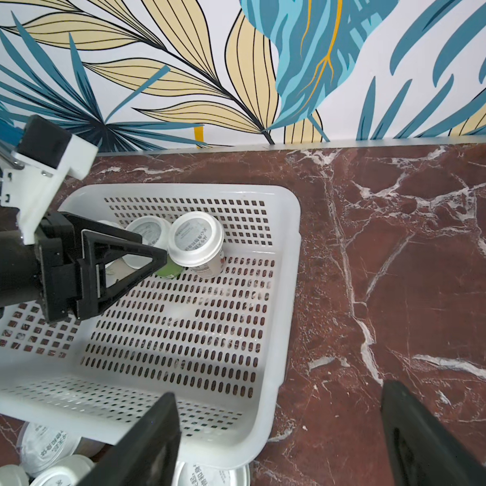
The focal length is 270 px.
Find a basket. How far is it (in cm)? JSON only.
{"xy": [194, 336], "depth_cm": 36.8}
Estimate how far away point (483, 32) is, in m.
0.363
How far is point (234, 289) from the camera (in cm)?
39.1
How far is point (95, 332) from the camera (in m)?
0.400
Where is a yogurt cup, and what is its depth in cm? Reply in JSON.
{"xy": [196, 235], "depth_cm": 35.8}
